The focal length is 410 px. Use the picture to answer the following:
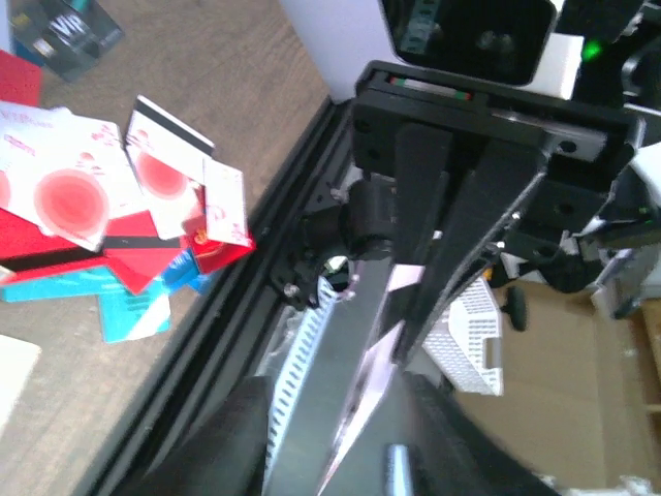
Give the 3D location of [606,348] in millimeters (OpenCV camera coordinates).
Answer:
(1926, 687, 2833)

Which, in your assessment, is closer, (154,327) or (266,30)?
(154,327)

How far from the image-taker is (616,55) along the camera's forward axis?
192 mm

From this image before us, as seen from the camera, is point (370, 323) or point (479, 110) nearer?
point (479, 110)

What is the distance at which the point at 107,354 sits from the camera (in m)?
0.306

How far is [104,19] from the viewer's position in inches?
13.79

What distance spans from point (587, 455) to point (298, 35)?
2.777 m

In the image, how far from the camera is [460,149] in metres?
0.145

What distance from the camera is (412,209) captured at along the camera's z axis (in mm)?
137

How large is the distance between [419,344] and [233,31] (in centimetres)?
48.5

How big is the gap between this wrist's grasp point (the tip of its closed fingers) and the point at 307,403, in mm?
408

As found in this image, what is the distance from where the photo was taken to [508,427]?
2.550m

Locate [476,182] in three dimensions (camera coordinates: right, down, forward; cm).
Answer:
(4.6, -2.3, 13.2)

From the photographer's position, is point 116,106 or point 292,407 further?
point 292,407

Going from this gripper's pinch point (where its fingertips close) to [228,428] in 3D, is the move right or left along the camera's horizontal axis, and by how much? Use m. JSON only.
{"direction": "left", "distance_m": 0.018}

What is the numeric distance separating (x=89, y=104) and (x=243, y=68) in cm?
21.3

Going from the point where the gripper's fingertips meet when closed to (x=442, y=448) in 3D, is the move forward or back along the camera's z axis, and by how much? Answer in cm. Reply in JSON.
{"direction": "back", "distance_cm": 3.3}

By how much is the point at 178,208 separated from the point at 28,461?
0.217 metres

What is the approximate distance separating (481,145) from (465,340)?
2.744ft

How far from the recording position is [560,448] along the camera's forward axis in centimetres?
240.2

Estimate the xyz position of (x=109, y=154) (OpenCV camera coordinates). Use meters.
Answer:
(-0.184, -0.080, 0.329)

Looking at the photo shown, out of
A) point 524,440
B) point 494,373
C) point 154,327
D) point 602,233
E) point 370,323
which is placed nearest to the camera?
point 154,327

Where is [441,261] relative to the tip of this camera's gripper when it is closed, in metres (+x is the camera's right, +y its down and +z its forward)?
(0.034, -0.031, 0.036)

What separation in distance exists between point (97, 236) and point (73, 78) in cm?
13.0

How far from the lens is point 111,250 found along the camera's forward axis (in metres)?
0.316

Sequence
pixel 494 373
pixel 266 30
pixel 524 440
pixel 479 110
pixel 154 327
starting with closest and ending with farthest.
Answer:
1. pixel 479 110
2. pixel 154 327
3. pixel 266 30
4. pixel 494 373
5. pixel 524 440

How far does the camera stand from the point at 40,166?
0.284 metres
